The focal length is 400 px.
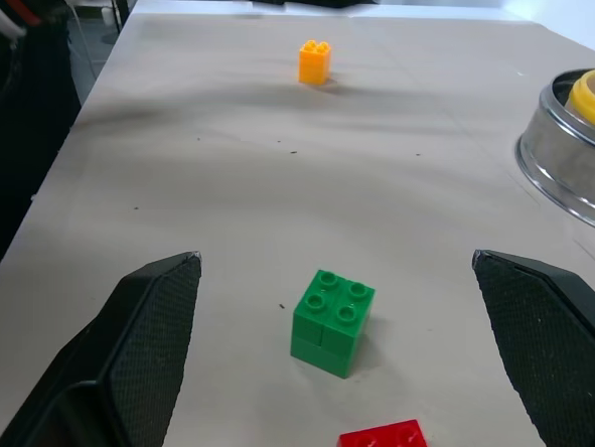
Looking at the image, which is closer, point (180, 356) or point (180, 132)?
point (180, 356)

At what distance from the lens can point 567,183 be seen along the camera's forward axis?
0.317 metres

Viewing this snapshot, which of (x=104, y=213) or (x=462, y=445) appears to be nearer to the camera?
(x=462, y=445)

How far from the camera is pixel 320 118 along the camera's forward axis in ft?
1.294

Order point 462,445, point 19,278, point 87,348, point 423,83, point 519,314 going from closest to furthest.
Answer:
point 87,348 → point 519,314 → point 462,445 → point 19,278 → point 423,83

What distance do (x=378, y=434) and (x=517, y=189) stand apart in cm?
26.5

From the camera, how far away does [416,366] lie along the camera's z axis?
0.203m

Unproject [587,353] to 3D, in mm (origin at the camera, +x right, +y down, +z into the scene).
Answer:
(47, 21, 63)

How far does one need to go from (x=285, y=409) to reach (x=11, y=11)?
305 millimetres

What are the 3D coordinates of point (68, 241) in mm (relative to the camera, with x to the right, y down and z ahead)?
(-147, 11, 254)

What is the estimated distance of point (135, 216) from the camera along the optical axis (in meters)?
0.274

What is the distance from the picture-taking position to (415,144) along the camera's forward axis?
0.371 m

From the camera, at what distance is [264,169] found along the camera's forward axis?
0.322 meters

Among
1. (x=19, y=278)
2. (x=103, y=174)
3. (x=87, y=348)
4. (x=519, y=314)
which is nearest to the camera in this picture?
(x=87, y=348)

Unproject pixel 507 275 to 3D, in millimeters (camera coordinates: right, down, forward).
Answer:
(46, 11, 87)

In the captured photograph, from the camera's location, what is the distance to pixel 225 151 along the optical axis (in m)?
0.337

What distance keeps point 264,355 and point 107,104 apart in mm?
317

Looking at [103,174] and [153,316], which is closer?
[153,316]

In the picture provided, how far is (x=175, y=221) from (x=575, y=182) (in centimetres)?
31.0

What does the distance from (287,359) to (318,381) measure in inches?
0.75

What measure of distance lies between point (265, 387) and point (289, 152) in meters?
0.207

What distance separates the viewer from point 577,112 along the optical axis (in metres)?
0.309

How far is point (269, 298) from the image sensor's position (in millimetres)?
229
